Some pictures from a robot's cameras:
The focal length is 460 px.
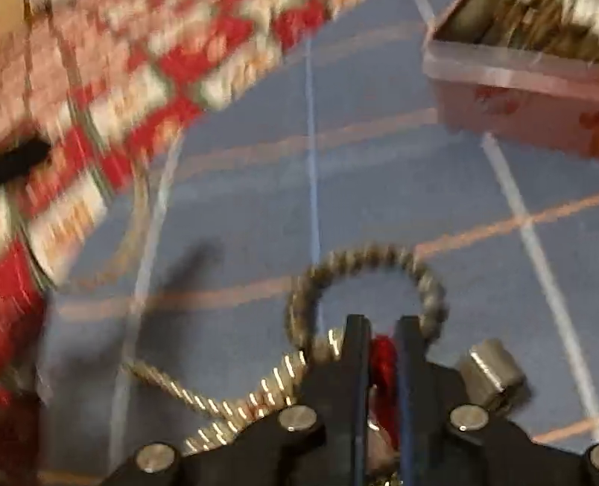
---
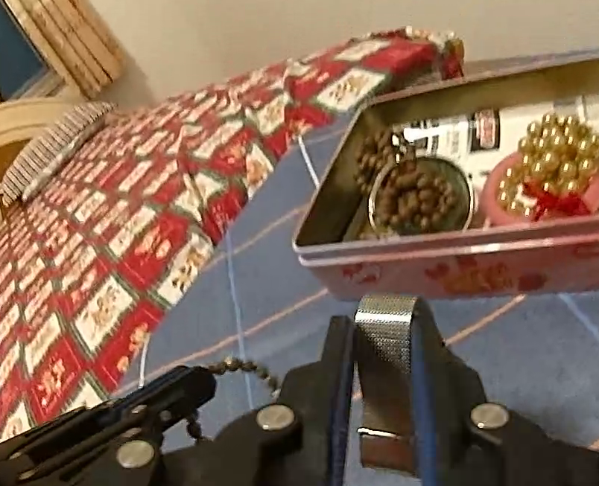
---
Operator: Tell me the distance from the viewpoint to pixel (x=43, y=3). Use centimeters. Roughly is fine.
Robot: 170
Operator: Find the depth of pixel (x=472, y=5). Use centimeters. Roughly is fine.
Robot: 125
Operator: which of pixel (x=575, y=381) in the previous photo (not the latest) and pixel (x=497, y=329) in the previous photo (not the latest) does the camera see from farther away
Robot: pixel (x=497, y=329) in the previous photo (not the latest)
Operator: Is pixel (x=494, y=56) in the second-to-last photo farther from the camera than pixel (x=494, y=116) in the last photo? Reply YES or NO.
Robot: NO
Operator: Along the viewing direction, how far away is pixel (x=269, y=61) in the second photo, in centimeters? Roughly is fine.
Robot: 205
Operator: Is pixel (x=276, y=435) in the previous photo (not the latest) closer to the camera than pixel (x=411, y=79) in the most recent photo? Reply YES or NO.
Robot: YES
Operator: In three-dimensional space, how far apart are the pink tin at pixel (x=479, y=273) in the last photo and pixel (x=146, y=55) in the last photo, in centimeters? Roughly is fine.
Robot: 242
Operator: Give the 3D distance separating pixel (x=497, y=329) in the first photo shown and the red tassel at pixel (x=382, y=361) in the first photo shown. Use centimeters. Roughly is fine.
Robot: 6
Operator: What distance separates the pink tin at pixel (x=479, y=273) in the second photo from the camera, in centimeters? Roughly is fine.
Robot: 21
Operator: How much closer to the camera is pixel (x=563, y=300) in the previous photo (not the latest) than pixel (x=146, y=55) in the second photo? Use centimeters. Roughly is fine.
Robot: 207
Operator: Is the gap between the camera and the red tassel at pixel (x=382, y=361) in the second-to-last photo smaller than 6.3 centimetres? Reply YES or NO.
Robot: NO
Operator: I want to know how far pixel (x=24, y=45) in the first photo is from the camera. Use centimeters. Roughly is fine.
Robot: 111
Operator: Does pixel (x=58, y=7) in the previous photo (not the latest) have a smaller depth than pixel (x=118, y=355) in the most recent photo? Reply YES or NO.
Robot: NO
